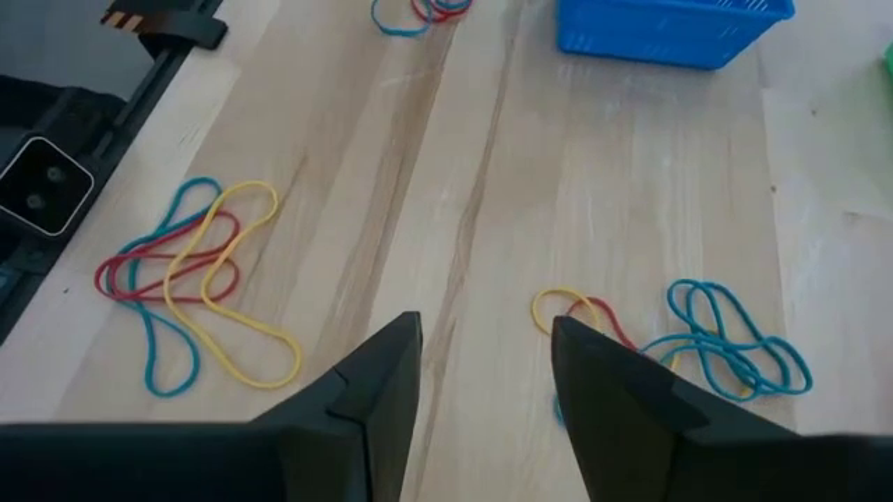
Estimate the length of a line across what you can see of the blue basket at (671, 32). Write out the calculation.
Actual span ~ 13.3 cm
Edge pixels: (558, 34), (761, 34)
Span in the image = 761 - 558 = 203 px
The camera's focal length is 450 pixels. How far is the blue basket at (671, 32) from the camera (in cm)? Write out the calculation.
Depth = focal length * actual span / span in the image = 450 * 13.3 / 203 = 29.5 cm
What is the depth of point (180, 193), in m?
0.28
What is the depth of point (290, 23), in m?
0.34
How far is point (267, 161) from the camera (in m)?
0.29
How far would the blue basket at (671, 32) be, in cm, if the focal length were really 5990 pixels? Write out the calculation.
Depth = focal length * actual span / span in the image = 5990 * 13.3 / 203 = 392.4 cm
